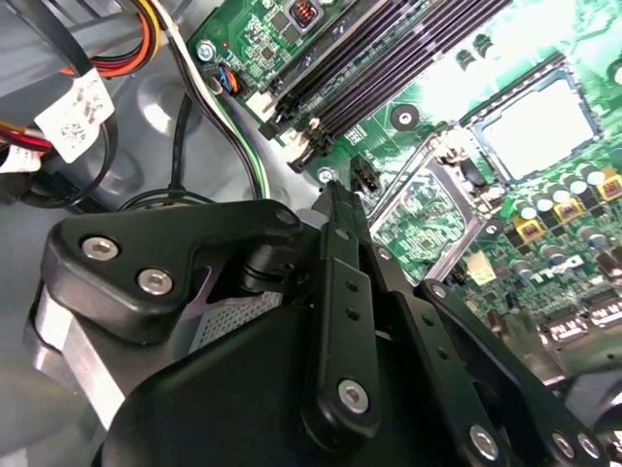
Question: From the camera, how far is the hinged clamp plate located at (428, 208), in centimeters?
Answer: 19 centimeters

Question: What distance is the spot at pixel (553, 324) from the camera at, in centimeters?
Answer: 23 centimeters

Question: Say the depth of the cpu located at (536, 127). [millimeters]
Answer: 155 millimeters

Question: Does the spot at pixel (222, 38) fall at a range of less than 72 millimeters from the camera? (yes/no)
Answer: no

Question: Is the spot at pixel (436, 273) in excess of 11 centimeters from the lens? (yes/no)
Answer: yes

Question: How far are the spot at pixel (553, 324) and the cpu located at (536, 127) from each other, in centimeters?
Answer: 13 centimeters

